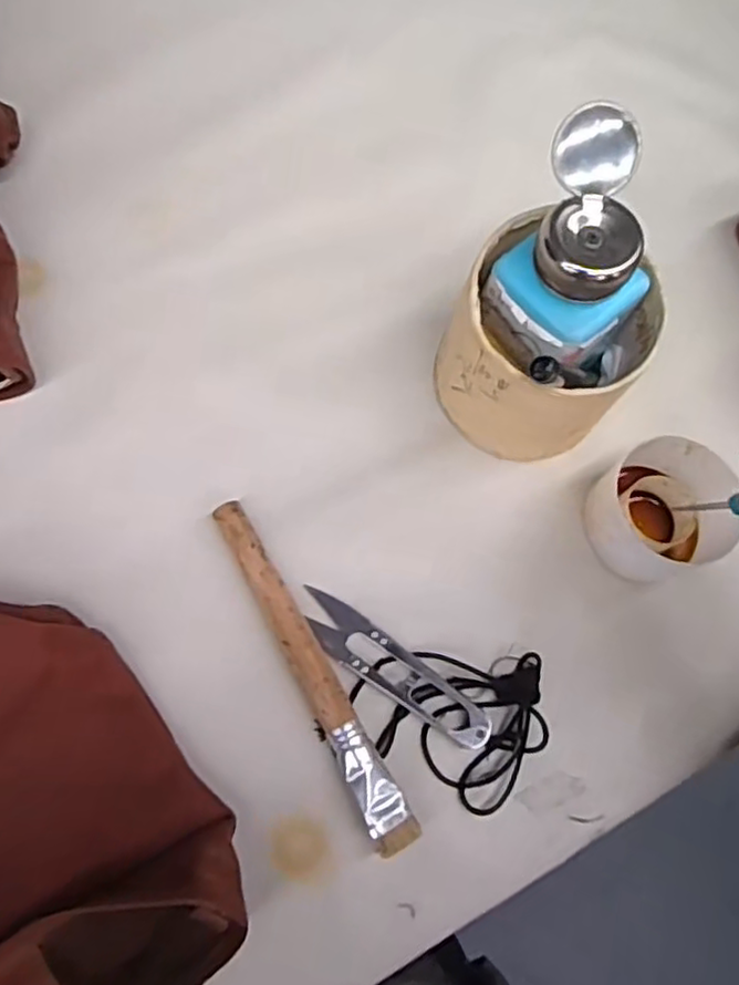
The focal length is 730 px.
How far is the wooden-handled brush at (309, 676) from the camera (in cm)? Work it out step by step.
Opposite edges: (229, 501), (404, 848)
Physical size across the view ≈ 17.1 cm
Size in pixels = √((404 − 229)² + (848 − 501)²) = 389 px
Distance from the camera = focal length × physical size ÷ size in pixels = 730 × 17.1 ÷ 389 = 32.1 cm
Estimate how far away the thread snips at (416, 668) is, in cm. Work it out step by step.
Opposite edges: (306, 589), (492, 725)
Physical size across the view ≈ 10.4 cm
Size in pixels = √((492 − 306)² + (725 − 589)²) = 230 px
Distance from the camera = focal length × physical size ÷ size in pixels = 730 × 10.4 ÷ 230 = 33.0 cm
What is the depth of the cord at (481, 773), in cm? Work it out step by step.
Opposite edges: (377, 736), (549, 736)
Physical size across the view ≈ 7.7 cm
Size in pixels = 549 − 377 = 172 px
Distance from the camera = focal length × physical size ÷ size in pixels = 730 × 7.7 ÷ 172 = 32.7 cm
